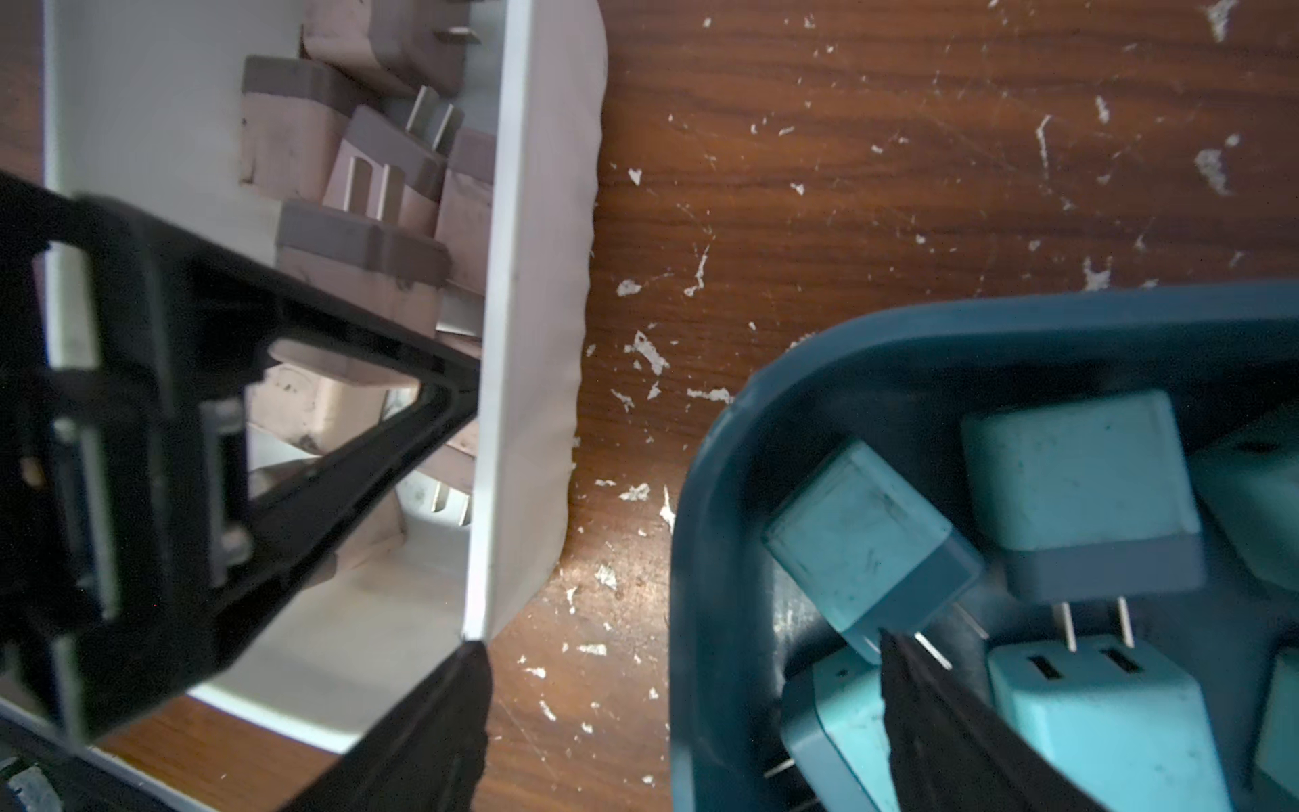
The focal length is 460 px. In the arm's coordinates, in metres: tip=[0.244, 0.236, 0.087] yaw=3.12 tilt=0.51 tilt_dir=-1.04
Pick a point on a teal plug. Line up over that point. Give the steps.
Teal plug: at (1103, 706)
Going straight down, the gripper lands at: (687, 660)
Error right in the picture ≈ 0.095 m
Error up in the picture ≈ -0.017 m
Picture right, in the arm's axes = (cos(yaw), sin(yaw)) = (cos(3.12), sin(3.12)) = (-1.000, 0.022)
Picture up, in the arm's axes = (-sin(yaw), cos(yaw)) = (-0.022, -1.000)
Move = error right × picture right + error up × picture up = 0.095 × (-1.000, 0.022) + (-0.017) × (-0.022, -1.000) = (-0.095, 0.019) m
New position = tip + move = (0.244, 0.236) + (-0.095, 0.019) = (0.149, 0.255) m
Length of the move = √((-0.095)² + 0.019²) = 0.097 m
Lined up already (within 0.02 m)? 0.097 ≥ 0.02, so no
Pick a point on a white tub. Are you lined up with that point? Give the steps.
White tub: at (142, 60)
Going straight down, the gripper lands at: (687, 660)
Error right in the picture ≈ -0.174 m
Error up in the picture ≈ 0.147 m
Picture right, in the arm's axes = (cos(yaw), sin(yaw)) = (cos(3.12), sin(3.12)) = (-1.000, 0.022)
Picture up, in the arm's axes = (-sin(yaw), cos(yaw)) = (-0.022, -1.000)
Move = error right × picture right + error up × picture up = -0.174 × (-1.000, 0.022) + 0.147 × (-0.022, -1.000) = (0.171, -0.151) m
New position = tip + move = (0.244, 0.236) + (0.171, -0.151) = (0.415, 0.085) m
Length of the move = √(0.171² + (-0.151)²) = 0.228 m
Lined up (within 0.02 m)? 0.228 ≥ 0.02, so no
